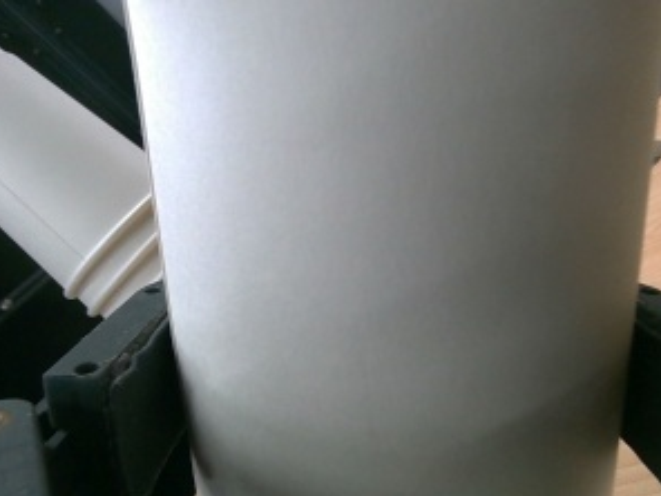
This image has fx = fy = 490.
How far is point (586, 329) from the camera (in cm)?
6.4
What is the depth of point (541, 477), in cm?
6.8
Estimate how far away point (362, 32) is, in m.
0.05
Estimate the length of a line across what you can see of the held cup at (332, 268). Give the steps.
Actual size ≈ 6.6 cm
Edge pixels: (166, 268), (637, 268)
Size in pixels = 637 − 166 = 471 px
